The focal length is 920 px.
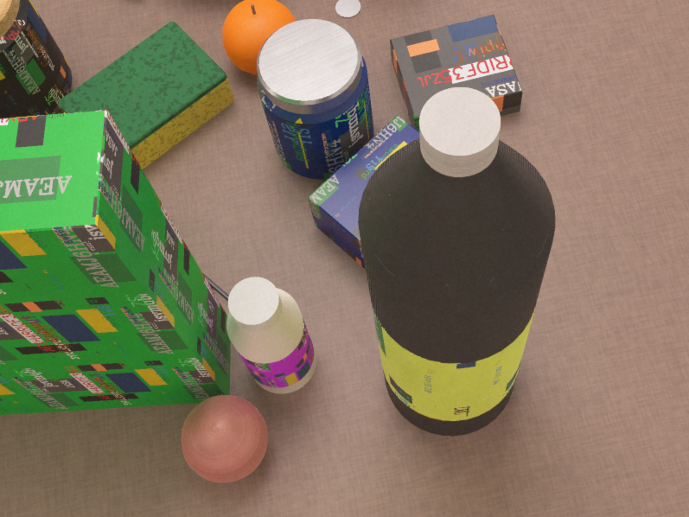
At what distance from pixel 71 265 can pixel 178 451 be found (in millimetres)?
236

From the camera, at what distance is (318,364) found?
63.2 cm

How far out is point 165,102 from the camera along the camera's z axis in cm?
69.0

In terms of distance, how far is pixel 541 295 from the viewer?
0.638 m

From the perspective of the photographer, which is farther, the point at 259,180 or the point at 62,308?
the point at 259,180

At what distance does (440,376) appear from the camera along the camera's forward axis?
485 mm

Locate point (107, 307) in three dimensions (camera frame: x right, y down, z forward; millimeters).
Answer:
(-120, 25, 464)

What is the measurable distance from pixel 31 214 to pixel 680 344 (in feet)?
1.415

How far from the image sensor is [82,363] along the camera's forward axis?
54.2 centimetres

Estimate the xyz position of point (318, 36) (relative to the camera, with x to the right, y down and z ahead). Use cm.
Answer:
(-1.8, -15.0, 62.1)

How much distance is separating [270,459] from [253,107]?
0.918ft

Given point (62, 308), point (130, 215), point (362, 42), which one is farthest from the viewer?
point (362, 42)

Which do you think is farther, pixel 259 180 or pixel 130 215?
pixel 259 180

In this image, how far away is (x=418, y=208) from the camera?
1.212ft

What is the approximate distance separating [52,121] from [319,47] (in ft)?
0.831

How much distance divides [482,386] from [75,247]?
236mm

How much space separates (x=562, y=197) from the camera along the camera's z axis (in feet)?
2.191

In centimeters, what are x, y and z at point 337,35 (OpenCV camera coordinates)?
(-0.5, -15.1, 62.0)

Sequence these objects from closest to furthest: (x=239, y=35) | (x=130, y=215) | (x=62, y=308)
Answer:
(x=130, y=215) → (x=62, y=308) → (x=239, y=35)

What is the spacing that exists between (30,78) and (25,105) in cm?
2.5

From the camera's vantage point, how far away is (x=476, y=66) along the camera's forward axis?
2.259ft

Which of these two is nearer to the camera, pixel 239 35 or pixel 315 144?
pixel 315 144

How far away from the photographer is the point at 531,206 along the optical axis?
0.384 metres
